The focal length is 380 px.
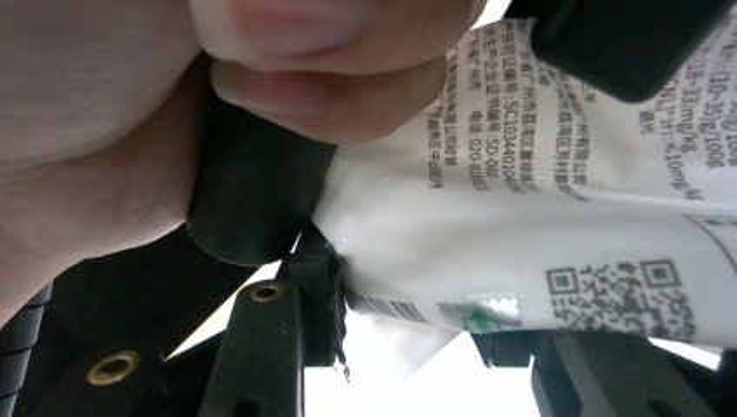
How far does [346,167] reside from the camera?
92 millimetres

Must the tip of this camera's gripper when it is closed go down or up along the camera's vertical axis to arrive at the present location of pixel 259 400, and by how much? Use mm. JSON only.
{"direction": "down", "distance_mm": 19}

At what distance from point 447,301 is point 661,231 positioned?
0.039m

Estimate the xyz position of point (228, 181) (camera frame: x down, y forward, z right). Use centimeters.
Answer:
(-0.7, 10.5, -3.9)

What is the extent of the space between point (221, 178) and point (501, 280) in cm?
7.7

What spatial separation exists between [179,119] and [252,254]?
1.64 inches

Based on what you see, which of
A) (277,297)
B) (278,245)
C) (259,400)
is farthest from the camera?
(278,245)

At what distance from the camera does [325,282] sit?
81 millimetres

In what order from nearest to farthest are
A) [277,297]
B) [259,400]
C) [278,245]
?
[259,400] → [277,297] → [278,245]

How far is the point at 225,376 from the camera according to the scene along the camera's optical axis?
54 mm

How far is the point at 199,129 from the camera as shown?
9.9 cm

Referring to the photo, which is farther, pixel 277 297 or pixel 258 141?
pixel 258 141

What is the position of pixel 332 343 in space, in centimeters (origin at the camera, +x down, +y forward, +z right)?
(2.8, 7.8, -0.7)

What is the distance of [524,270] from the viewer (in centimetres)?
6.9

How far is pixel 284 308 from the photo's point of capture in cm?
6.9

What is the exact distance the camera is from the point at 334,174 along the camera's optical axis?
0.307 ft

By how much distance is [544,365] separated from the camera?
68 millimetres

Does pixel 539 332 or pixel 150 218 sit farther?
pixel 150 218

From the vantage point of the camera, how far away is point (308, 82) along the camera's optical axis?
2.78 inches

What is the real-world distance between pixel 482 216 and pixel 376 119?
0.097ft

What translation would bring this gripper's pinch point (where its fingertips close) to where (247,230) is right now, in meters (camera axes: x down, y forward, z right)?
(0.000, 0.001, -0.045)

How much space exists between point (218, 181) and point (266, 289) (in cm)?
4.4

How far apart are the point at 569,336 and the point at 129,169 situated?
99mm

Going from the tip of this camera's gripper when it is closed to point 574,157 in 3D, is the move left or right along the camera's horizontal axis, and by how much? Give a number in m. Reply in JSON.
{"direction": "right", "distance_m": 0.032}

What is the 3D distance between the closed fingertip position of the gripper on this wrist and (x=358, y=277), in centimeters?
2.9

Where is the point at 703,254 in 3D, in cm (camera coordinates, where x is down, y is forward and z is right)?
(0.8, 6.1, 5.5)
